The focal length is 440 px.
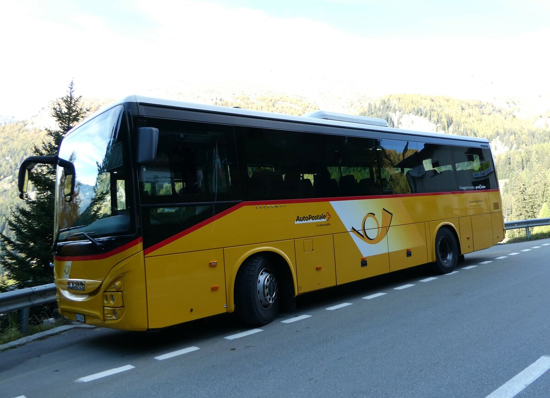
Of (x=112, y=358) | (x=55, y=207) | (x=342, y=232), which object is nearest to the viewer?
(x=112, y=358)

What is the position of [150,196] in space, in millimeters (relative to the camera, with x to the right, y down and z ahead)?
(-1492, -27, 5238)

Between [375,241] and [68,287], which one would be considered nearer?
[68,287]

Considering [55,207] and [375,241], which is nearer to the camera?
[55,207]

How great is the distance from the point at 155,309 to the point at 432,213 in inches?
273

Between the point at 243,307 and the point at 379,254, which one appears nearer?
the point at 243,307

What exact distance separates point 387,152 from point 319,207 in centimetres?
250

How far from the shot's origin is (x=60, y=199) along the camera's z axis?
6.02 meters

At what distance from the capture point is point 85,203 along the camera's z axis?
5.51 metres

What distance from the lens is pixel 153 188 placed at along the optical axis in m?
5.29

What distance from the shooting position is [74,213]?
565 centimetres

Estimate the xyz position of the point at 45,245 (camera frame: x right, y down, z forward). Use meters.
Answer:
(-6.65, 1.34, 12.65)

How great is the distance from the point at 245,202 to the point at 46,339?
359 centimetres

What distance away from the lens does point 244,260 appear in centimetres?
626

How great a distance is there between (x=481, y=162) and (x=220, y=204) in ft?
28.5

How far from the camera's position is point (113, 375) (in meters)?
4.56

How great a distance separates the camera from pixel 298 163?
279 inches

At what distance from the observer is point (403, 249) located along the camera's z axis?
29.4 ft

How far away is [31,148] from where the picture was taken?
15.4 m

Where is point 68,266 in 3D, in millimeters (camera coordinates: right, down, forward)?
(-2645, 867, 5586)

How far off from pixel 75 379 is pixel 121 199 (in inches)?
77.8

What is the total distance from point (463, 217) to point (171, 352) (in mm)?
8197

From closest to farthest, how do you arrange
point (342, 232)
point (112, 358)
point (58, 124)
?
point (112, 358), point (342, 232), point (58, 124)
